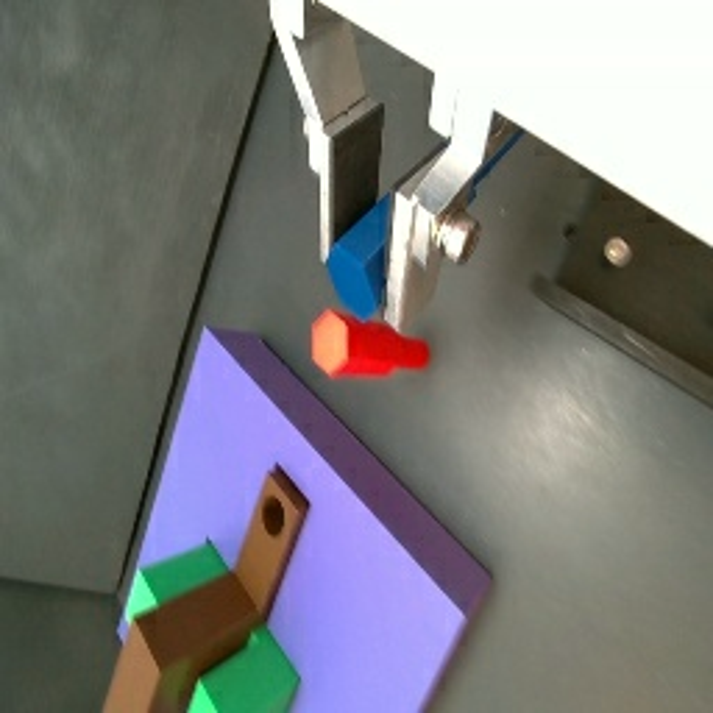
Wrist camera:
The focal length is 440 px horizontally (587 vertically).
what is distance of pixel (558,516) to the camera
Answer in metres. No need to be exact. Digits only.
0.24
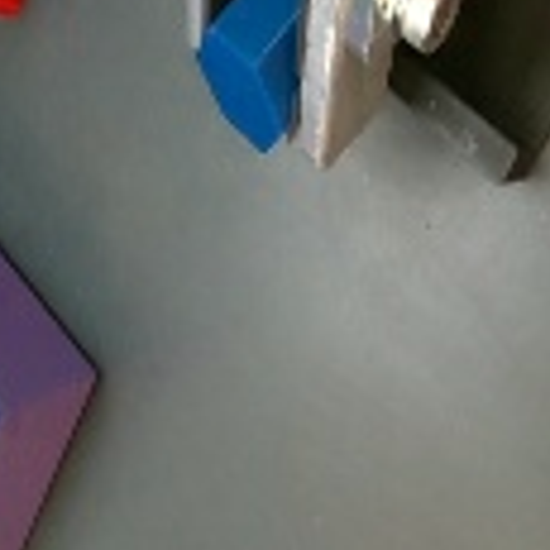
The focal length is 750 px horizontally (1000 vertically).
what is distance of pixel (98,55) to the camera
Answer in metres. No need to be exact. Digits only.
0.26
